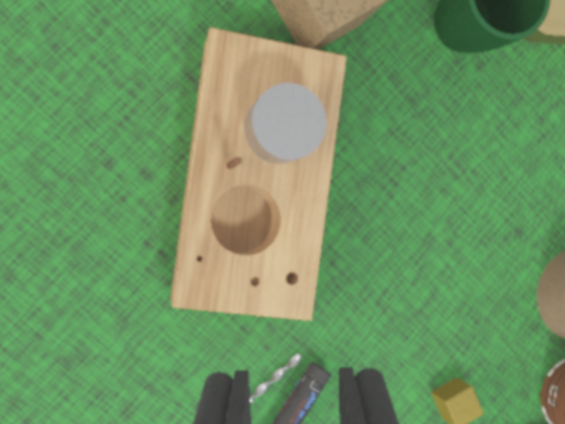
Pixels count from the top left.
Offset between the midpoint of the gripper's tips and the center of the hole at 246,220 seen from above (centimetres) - 5 cm
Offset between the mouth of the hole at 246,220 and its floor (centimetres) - 3 cm
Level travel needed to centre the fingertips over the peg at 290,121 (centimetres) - 11 cm
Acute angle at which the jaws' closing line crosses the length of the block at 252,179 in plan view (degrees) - 81°
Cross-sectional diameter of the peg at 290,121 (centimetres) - 5 cm
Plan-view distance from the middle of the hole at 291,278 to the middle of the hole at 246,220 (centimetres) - 5 cm
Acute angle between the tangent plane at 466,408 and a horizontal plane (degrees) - 0°
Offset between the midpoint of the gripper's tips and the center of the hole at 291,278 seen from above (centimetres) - 7 cm
